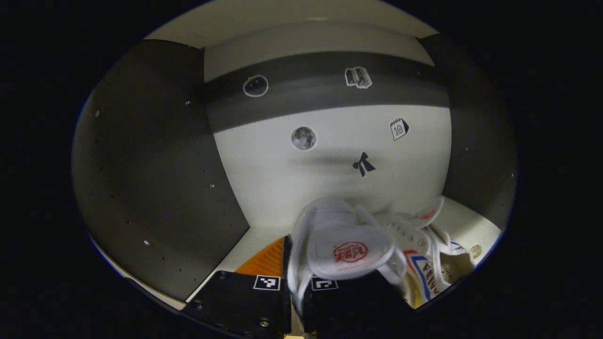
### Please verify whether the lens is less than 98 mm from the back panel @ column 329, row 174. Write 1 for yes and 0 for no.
0

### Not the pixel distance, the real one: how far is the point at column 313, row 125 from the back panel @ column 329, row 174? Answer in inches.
Around 3.6 in.

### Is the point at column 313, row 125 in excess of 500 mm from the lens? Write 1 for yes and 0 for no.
0

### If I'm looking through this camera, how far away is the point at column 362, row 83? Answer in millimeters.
Around 180 mm.

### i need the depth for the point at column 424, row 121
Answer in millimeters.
Around 194 mm.

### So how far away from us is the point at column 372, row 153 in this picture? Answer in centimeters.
Around 22.2 cm.

